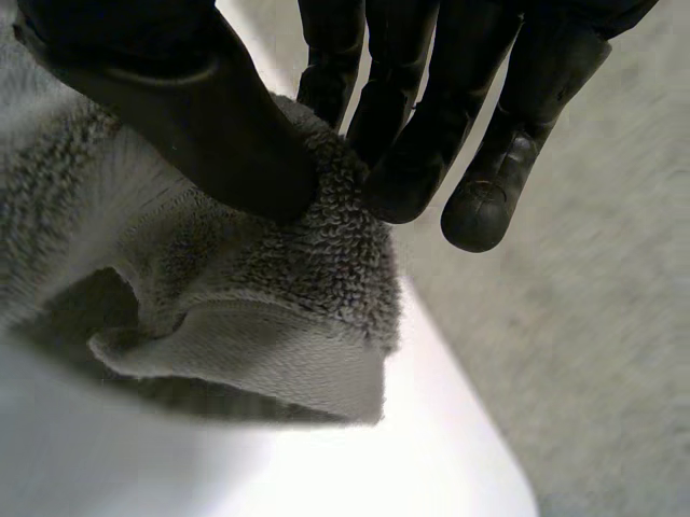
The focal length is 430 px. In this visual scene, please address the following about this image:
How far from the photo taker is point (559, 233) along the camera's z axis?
1.895 ft

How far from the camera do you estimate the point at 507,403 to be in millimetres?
626

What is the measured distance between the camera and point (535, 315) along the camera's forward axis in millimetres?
599

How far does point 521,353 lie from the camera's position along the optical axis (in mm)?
612

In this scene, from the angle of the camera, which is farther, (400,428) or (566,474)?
(566,474)

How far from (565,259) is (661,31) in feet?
0.972

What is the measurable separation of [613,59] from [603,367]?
402mm

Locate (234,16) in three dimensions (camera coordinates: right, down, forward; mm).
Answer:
(-186, -417, 736)

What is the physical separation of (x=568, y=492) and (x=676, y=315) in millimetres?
289

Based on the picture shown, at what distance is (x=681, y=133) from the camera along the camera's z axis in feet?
1.675

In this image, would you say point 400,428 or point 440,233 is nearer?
point 400,428

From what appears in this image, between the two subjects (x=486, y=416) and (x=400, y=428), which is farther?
(x=486, y=416)

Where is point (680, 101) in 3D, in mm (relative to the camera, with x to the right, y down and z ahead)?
(411, -186, 509)

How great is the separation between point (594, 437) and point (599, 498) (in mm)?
85

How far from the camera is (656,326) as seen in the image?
0.537 meters

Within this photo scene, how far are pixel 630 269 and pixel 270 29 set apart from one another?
2.250 ft

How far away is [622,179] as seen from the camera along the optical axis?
54.0cm

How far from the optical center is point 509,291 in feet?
2.008

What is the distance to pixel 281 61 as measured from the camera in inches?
29.36

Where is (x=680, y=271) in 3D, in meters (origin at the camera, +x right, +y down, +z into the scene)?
(0.421, 0.021, 0.521)

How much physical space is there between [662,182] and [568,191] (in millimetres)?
104
